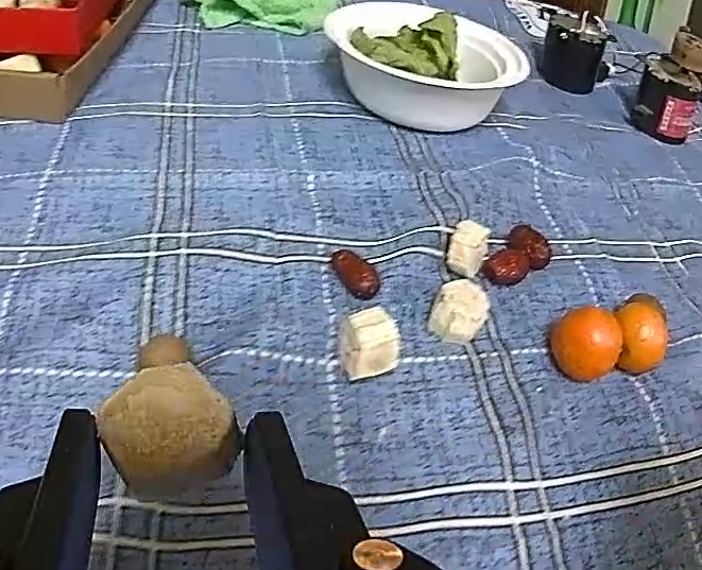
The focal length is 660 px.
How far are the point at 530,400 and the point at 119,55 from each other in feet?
1.355

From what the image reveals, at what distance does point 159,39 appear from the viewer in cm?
52.0

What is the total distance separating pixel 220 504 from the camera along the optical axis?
0.232 meters

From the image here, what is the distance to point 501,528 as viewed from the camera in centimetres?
24.4

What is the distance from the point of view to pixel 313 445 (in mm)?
258

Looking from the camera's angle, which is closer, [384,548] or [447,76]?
[384,548]

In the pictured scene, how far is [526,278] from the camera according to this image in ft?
1.169

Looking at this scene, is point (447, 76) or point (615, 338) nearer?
point (615, 338)

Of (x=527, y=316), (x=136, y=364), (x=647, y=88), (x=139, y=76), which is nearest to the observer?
(x=136, y=364)

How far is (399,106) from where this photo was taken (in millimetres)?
437

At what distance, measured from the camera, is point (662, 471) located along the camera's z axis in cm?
27.4

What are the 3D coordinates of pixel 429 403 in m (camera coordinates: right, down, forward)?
(0.036, 0.051, 0.284)

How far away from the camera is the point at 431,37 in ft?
1.514

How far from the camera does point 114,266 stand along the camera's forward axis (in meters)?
0.308

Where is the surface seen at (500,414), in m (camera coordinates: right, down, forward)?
(0.069, 0.056, 0.284)

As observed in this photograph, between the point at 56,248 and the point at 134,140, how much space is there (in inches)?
4.35

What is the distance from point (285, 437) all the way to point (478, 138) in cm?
39.1

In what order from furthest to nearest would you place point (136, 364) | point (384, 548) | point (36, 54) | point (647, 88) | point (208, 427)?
point (647, 88)
point (36, 54)
point (136, 364)
point (208, 427)
point (384, 548)

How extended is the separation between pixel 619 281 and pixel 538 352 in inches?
3.63

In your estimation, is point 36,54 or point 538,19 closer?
point 36,54

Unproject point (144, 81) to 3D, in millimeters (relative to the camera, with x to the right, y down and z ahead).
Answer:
(-151, -156, 461)

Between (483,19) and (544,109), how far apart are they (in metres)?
0.167

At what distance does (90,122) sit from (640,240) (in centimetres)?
37.9
